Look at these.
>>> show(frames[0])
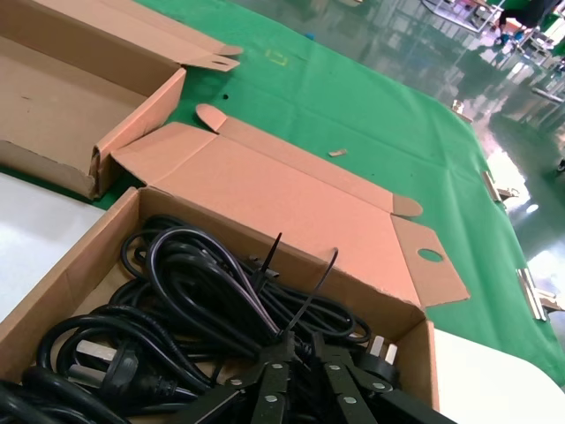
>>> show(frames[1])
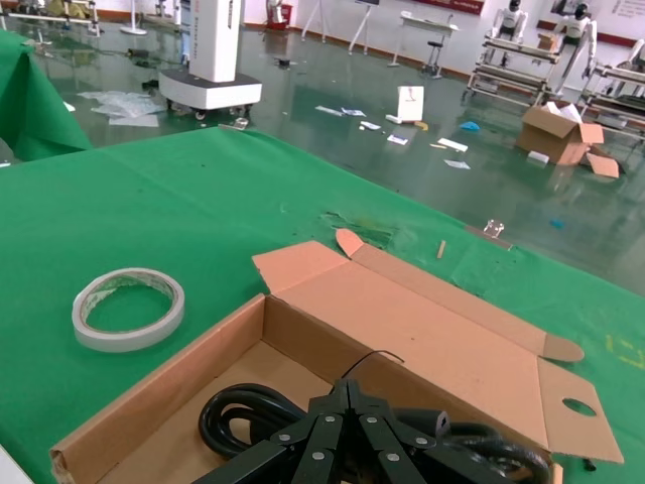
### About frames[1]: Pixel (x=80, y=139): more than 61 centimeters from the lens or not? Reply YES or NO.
YES.

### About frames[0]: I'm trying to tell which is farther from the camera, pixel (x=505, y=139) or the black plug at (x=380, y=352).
Pixel (x=505, y=139).

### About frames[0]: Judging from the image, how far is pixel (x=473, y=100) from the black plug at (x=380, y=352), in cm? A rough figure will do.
425 centimeters.

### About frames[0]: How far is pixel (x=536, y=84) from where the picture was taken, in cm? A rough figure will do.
520 centimeters.

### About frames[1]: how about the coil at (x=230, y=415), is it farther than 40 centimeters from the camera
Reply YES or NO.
NO.

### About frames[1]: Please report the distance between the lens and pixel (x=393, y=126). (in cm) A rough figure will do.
387 centimeters.

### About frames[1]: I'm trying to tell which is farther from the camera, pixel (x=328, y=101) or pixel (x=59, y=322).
Pixel (x=328, y=101).

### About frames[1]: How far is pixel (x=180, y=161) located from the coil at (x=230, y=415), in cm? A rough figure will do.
48 centimeters.

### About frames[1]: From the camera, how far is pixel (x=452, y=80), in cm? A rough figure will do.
607 centimeters.

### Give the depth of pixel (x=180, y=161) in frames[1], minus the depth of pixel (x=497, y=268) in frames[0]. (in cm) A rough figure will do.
18 centimeters.

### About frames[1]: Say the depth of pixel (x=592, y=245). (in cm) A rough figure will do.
260 centimeters.

